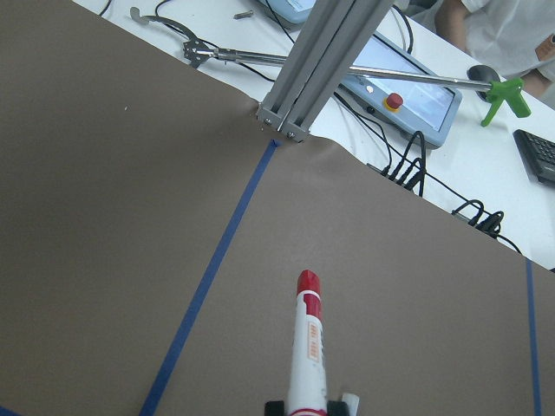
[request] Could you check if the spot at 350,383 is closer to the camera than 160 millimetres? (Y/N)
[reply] N
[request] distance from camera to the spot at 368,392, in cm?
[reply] about 38.5 centimetres
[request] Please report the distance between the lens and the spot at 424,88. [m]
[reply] about 0.836 metres
